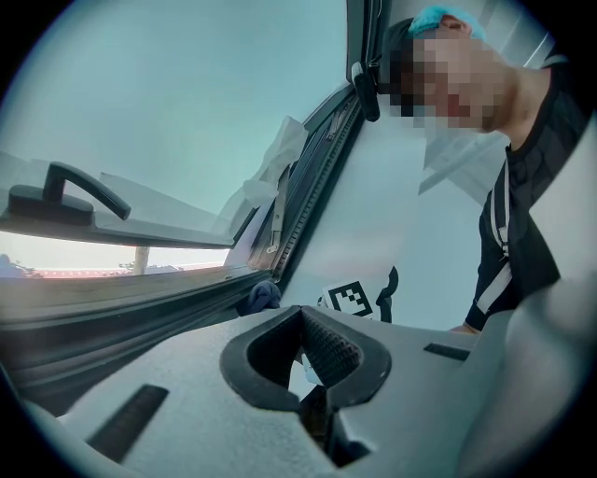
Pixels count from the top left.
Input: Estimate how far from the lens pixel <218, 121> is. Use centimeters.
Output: 19.6 cm
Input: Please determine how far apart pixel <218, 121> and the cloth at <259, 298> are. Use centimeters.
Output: 33.4 cm
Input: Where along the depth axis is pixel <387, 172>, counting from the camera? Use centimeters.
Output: 39.5 cm
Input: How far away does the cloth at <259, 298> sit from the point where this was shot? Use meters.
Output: 0.236 m
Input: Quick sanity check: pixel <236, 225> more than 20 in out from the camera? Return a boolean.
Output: false
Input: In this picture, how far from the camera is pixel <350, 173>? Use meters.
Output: 0.417 m
